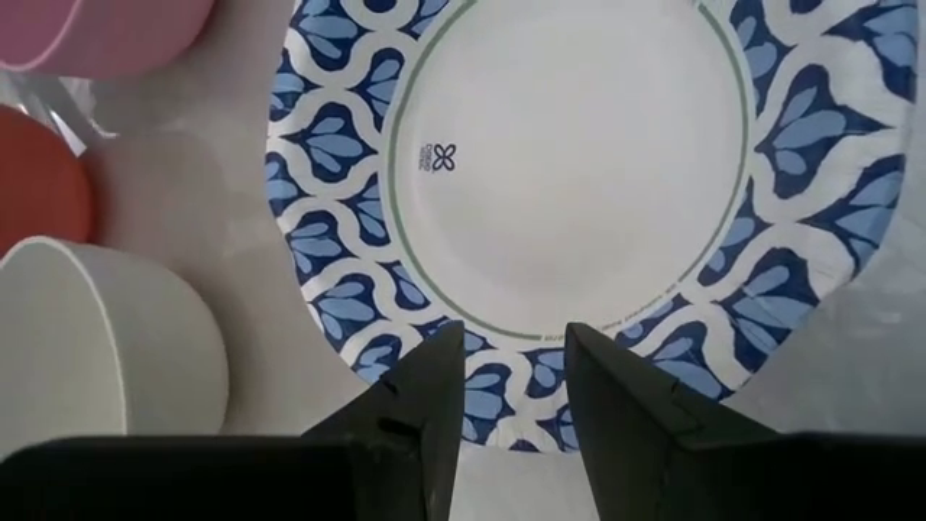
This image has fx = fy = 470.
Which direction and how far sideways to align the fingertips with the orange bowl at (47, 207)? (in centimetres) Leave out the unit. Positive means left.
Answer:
+27.5
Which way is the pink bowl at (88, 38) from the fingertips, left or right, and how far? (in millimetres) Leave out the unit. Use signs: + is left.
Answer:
+183
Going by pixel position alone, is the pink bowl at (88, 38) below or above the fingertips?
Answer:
above
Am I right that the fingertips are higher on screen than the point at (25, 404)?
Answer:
yes
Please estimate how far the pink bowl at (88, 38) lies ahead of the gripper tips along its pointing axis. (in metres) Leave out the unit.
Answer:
0.134
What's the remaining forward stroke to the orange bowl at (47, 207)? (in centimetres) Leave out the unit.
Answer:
18.4
